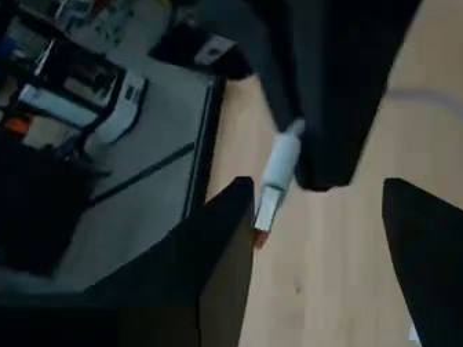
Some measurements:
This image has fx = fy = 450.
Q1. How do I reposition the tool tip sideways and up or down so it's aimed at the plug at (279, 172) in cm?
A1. left: 0.9 centimeters, up: 0.2 centimeters

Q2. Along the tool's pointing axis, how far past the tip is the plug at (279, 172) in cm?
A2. approx. 0.8 centimeters

